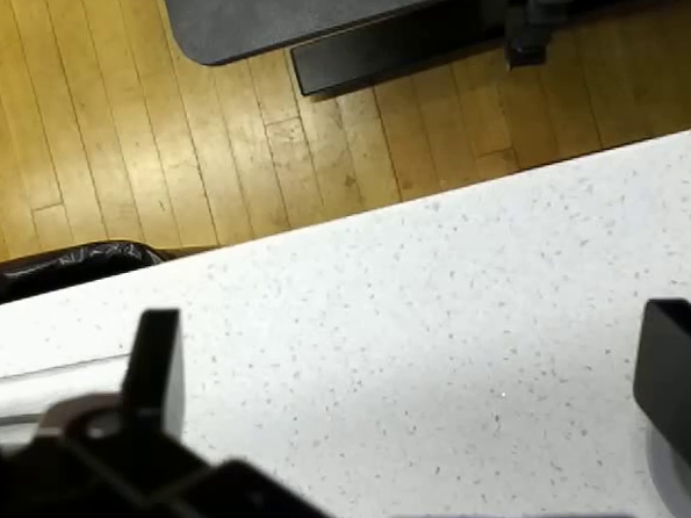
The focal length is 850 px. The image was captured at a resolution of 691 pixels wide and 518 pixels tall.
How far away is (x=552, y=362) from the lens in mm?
433

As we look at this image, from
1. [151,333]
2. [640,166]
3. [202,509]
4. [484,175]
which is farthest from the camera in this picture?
[484,175]

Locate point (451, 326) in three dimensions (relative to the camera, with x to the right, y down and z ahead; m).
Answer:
(0.052, 0.034, 0.435)

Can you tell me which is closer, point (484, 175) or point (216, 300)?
point (216, 300)

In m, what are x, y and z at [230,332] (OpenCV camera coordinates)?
(-0.061, 0.039, 0.445)

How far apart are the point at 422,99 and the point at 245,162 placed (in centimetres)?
28.9

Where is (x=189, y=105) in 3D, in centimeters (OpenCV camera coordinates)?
(-24.9, -24.6, 133.2)

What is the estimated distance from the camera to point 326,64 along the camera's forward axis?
1241 millimetres

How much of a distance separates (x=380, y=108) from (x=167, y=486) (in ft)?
4.073

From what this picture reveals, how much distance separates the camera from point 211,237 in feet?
4.420

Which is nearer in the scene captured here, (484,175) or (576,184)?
(576,184)

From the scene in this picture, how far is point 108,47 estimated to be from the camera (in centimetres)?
133.5

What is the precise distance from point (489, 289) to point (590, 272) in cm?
4.8

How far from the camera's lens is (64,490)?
0.105 m

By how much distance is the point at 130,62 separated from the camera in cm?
133.4

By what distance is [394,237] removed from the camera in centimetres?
43.4

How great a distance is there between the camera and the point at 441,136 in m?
1.305

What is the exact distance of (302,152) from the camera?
132.4 centimetres

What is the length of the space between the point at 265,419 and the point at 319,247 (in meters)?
0.096

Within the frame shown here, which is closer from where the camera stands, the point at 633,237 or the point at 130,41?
the point at 633,237

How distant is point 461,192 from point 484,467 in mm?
139

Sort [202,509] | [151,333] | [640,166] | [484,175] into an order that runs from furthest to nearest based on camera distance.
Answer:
[484,175], [640,166], [151,333], [202,509]

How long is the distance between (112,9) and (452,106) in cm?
56.3
